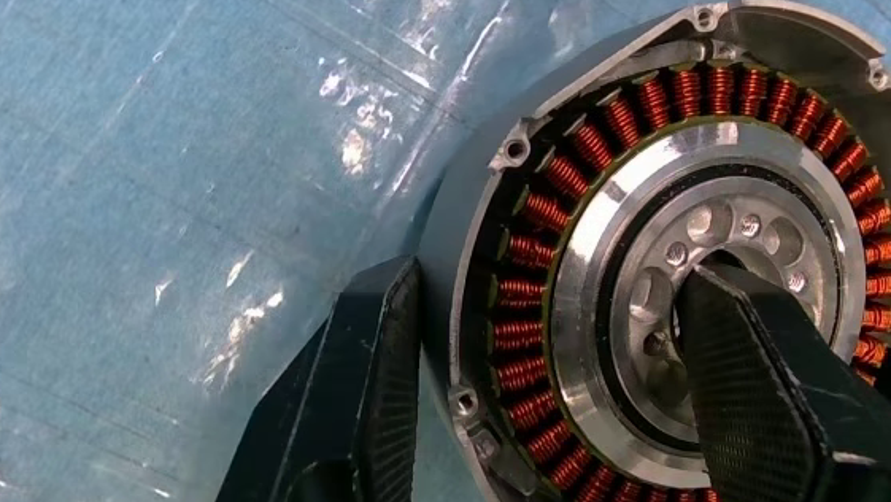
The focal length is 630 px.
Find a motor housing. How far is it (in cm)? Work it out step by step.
Location: (640, 296)
Edges: (488, 497), (883, 66)
Span in pixels = sqrt((883 - 488)^2 + (497 - 66)^2) = 585 px
Real span: about 9.8 cm
Distance = focal length * real span / span in pixels = 630 * 9.8 / 585 = 10.6 cm
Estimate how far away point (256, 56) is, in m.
0.107
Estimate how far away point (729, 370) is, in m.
0.082
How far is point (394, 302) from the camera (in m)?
0.085
